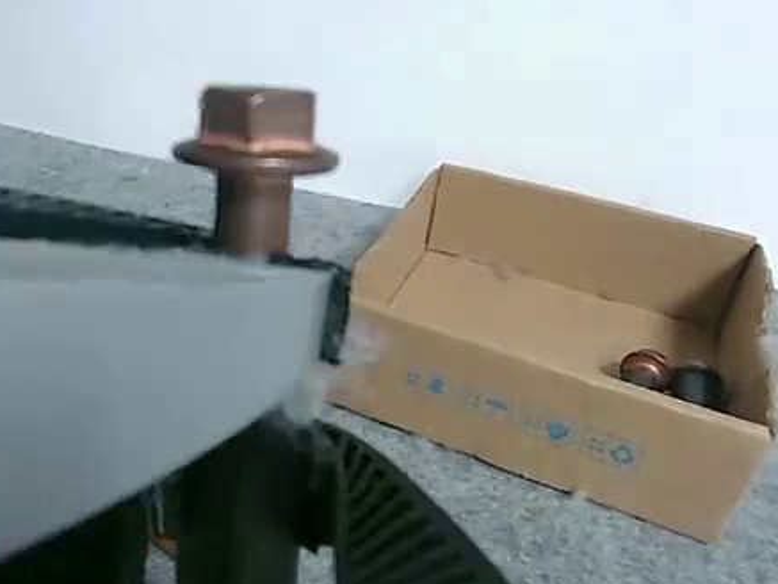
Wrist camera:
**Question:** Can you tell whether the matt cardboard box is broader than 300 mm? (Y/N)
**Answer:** N

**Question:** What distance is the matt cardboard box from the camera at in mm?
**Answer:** about 414 mm

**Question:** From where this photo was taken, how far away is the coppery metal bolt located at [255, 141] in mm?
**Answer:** about 104 mm

